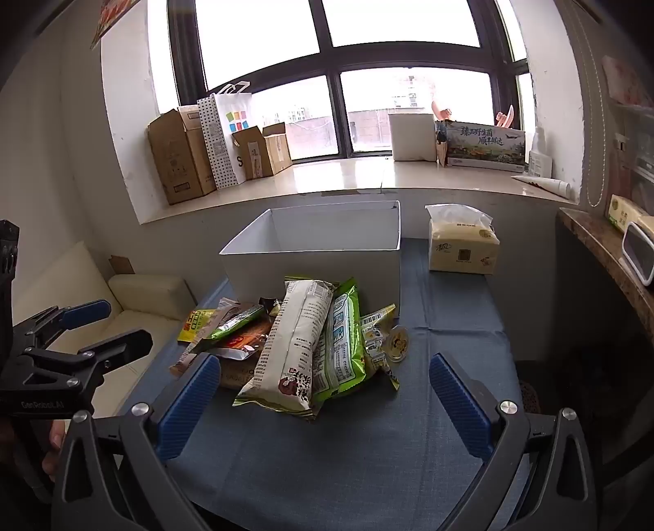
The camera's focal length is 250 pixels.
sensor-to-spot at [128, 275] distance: 101.2 cm.
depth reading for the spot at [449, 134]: 62.5 cm.
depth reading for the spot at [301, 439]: 24.3 cm.
